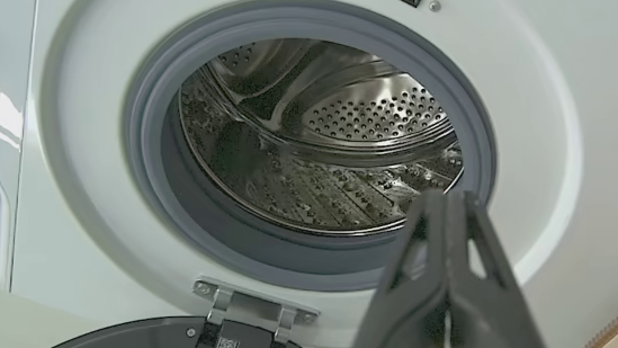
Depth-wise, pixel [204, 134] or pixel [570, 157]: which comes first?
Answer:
pixel [570, 157]
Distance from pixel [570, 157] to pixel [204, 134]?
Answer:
roughly 46.1 centimetres
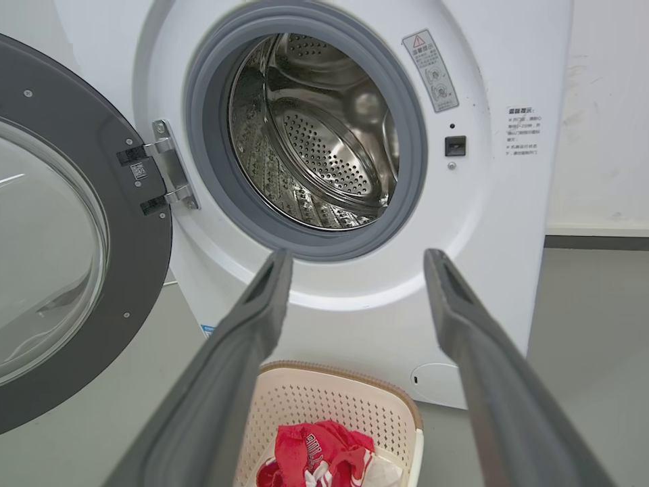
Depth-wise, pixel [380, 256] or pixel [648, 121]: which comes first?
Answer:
pixel [380, 256]
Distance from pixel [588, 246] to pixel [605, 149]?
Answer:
roughly 27.4 centimetres
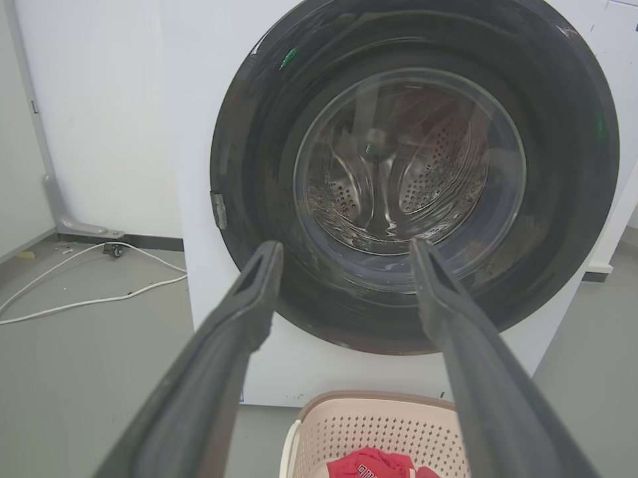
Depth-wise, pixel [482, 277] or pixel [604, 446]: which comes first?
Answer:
pixel [482, 277]
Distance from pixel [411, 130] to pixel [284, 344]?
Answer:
roughly 39.9 centimetres
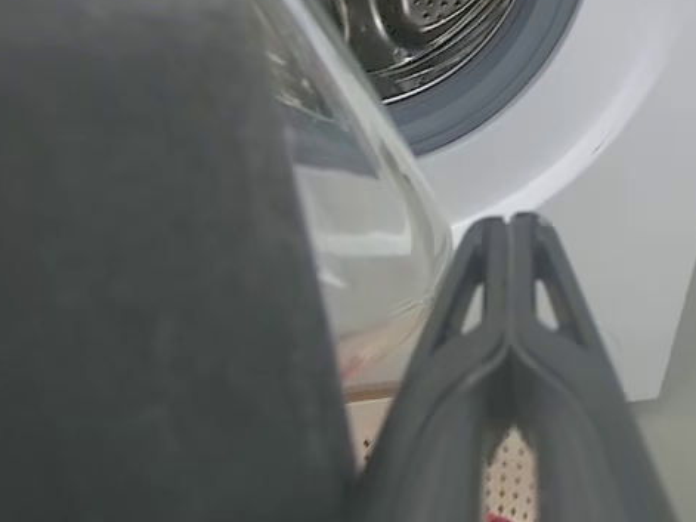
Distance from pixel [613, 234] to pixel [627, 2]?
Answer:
roughly 19.3 centimetres
